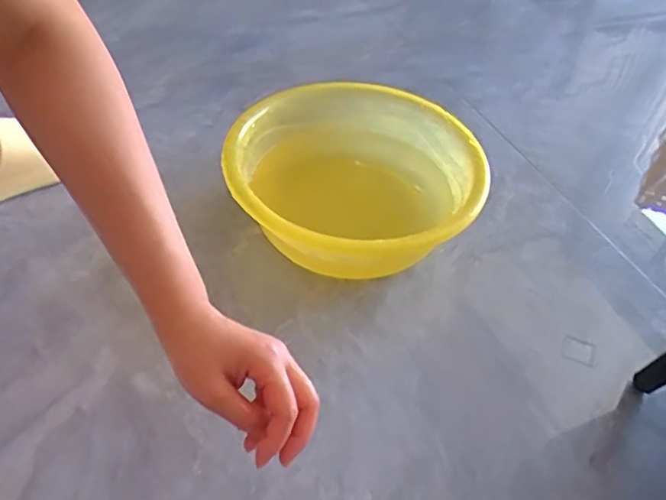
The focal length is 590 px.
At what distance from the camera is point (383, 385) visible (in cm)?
56.9

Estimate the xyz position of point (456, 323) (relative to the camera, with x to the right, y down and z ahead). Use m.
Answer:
(0.132, 0.079, 0.632)

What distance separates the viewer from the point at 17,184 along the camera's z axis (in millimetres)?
719

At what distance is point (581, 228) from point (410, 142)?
0.788 ft

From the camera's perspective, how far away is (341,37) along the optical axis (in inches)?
40.03

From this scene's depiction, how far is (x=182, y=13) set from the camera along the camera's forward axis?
1.02 m

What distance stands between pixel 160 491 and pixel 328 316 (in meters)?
0.23

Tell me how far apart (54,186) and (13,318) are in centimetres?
18.3

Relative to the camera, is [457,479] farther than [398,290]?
No

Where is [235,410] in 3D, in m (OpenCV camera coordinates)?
(-0.064, 0.106, 0.390)

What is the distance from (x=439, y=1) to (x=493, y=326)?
698 mm

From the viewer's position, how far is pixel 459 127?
0.69 meters

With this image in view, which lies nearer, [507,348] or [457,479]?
[457,479]

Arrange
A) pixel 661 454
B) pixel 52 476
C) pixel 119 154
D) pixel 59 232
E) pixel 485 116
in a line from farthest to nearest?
pixel 485 116 → pixel 59 232 → pixel 661 454 → pixel 52 476 → pixel 119 154

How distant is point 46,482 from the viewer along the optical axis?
48.7 cm

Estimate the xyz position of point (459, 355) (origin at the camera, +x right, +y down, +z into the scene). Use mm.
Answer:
(129, 107, 605)

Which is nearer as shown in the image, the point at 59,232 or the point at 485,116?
the point at 59,232

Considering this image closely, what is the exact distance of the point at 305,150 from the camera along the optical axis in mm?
719

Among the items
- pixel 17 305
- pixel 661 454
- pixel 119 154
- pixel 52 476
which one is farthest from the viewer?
pixel 17 305

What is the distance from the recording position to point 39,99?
376 mm

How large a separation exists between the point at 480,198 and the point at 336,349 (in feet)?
0.70

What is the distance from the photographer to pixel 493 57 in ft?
3.31

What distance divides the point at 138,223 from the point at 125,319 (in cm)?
23.3
